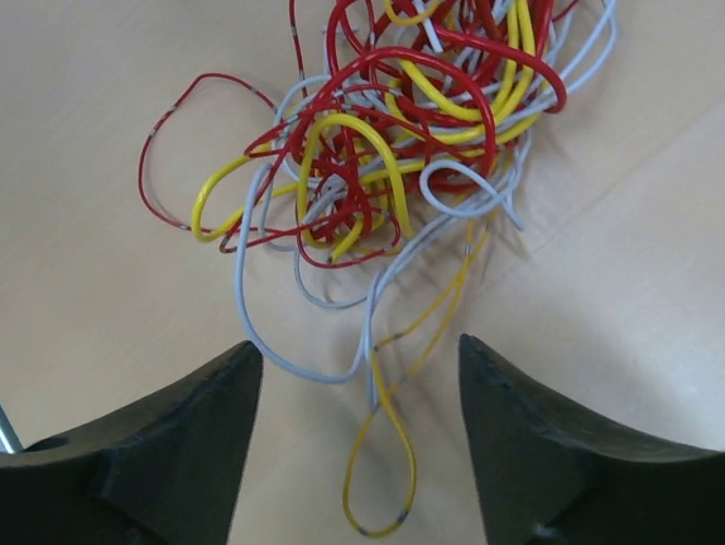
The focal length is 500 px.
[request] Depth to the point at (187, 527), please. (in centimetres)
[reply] 9.2 centimetres
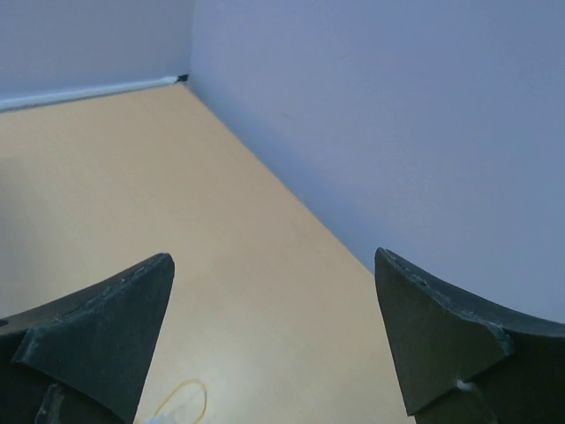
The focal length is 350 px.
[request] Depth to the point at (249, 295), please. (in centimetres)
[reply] 42.0 centimetres
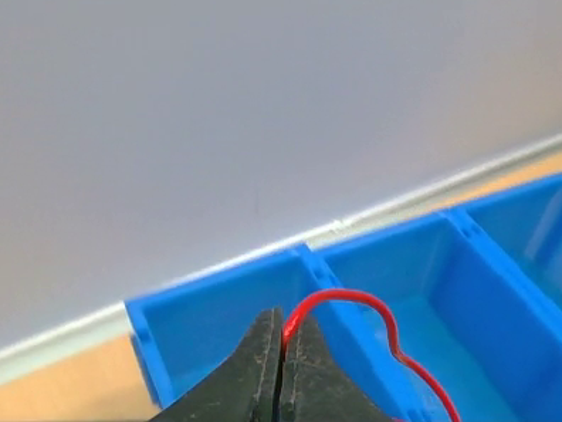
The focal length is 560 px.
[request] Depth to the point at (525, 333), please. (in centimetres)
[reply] 44.7 centimetres
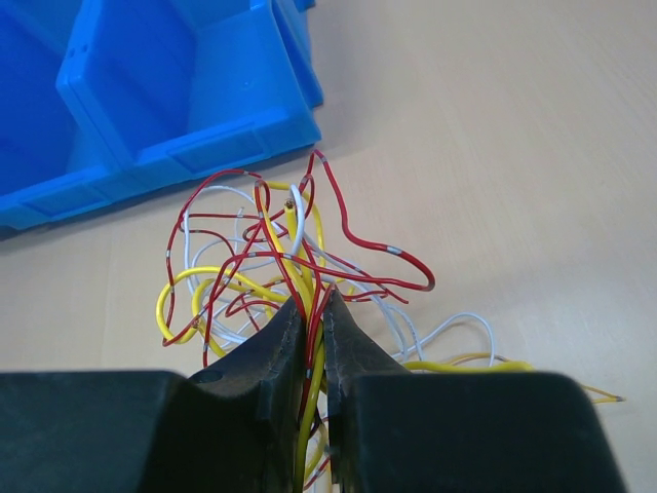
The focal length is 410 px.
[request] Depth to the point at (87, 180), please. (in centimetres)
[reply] 32.0 centimetres
